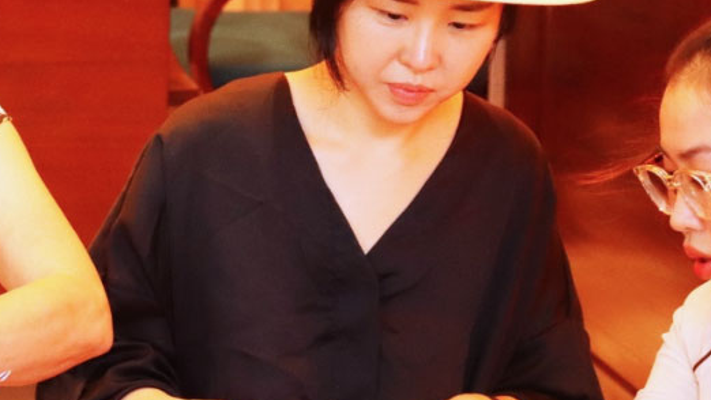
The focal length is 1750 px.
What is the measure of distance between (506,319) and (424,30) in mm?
405

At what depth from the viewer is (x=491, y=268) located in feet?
7.07

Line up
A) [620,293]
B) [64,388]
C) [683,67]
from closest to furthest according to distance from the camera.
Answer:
[683,67] → [64,388] → [620,293]

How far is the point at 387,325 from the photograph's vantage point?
6.92ft

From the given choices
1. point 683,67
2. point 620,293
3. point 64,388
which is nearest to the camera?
point 683,67

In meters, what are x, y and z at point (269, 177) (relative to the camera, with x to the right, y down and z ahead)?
(-0.10, -0.03, 2.11)

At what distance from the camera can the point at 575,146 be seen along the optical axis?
3674 mm

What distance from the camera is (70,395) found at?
6.73ft

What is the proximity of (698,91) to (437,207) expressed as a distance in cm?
50

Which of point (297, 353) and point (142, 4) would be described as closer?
point (297, 353)

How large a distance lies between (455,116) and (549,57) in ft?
5.31

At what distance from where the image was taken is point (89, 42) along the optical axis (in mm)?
3865

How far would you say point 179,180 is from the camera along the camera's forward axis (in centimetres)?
211

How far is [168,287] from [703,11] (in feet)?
4.32

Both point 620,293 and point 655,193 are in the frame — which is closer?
point 655,193

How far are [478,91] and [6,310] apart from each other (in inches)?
96.9

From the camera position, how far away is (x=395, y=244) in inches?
82.9

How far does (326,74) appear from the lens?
216cm

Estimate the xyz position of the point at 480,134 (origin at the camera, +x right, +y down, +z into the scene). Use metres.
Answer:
(0.15, -0.08, 2.19)

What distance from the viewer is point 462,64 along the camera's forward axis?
1.98 m

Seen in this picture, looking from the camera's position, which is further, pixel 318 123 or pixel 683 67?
pixel 318 123

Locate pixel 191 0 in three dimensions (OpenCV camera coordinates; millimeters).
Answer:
(-620, -754, 6612)

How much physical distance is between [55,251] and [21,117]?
2.03 metres
